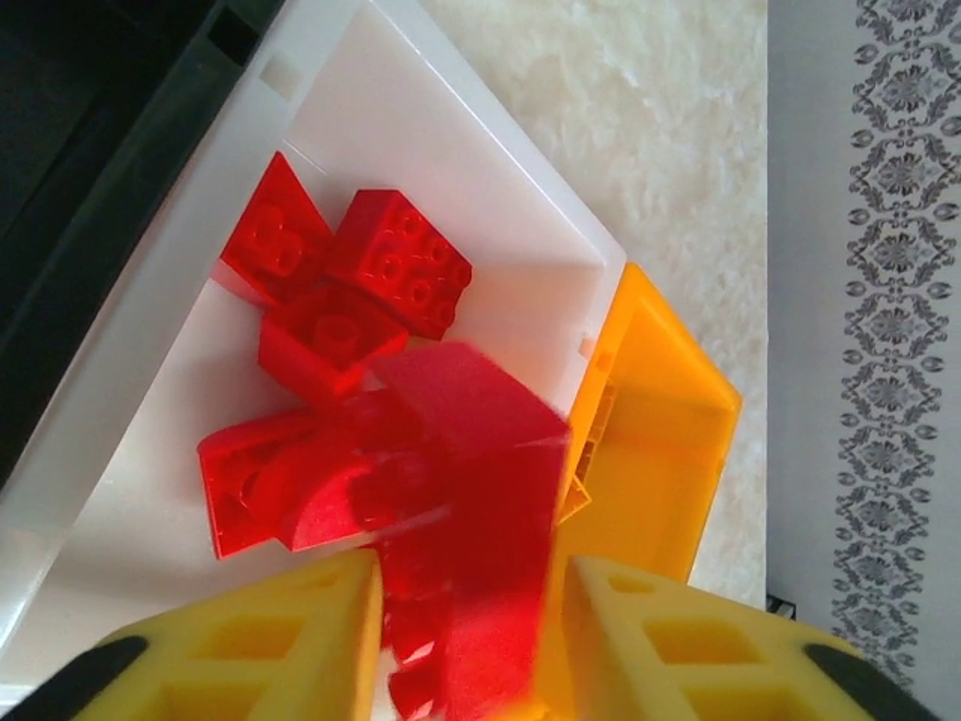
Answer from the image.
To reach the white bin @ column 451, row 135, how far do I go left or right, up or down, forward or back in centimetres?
Left: 0.6 cm, up: 5.9 cm and forward: 8.8 cm.
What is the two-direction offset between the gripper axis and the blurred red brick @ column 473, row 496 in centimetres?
Left: 0.0 cm and up: 2.4 cm.
